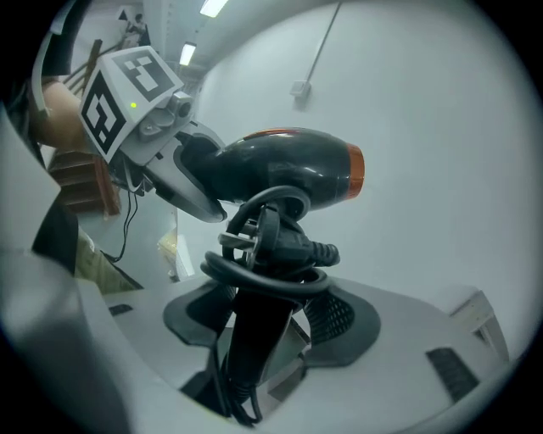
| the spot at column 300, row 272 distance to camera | 8.8 centimeters. |
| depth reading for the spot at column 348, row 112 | 40.9 centimeters. |
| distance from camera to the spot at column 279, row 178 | 10.9 centimeters. |
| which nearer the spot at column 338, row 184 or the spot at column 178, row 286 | The spot at column 178, row 286. |
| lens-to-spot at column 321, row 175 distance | 10.5 centimeters. |
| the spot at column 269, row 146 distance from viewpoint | 10.8 centimeters. |
